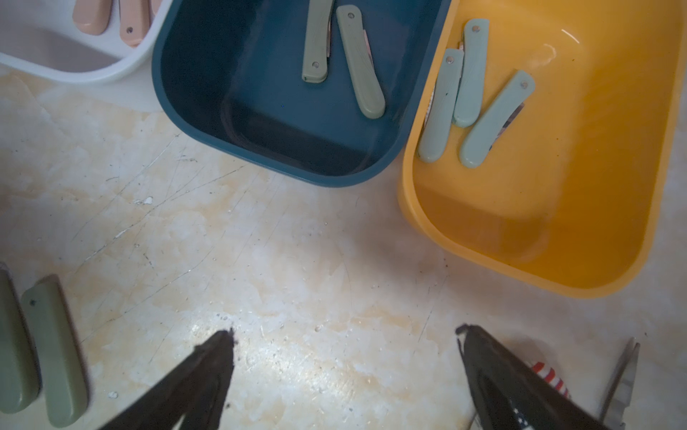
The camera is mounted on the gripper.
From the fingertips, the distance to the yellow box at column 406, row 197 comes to 9 centimetres.
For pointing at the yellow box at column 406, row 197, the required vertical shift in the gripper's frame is up.
